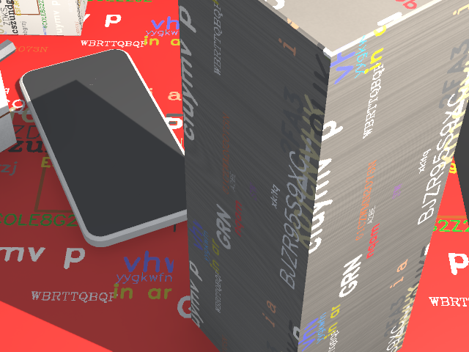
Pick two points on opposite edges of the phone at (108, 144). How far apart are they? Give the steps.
Actual span ~ 7.1 cm
Edge pixels: (55, 168), (166, 120)
Span in the image = sqrt((166 - 55)**2 + (168 - 120)**2) = 121 px
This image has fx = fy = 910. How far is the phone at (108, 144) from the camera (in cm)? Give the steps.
Depth = focal length * actual span / span in the image = 910 * 7.1 / 121 = 53.4 cm
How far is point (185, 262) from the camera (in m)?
0.47
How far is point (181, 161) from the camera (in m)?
0.51
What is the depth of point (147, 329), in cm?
44.3
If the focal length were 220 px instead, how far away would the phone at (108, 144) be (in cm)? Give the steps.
Depth = focal length * actual span / span in the image = 220 * 7.1 / 121 = 12.9 cm
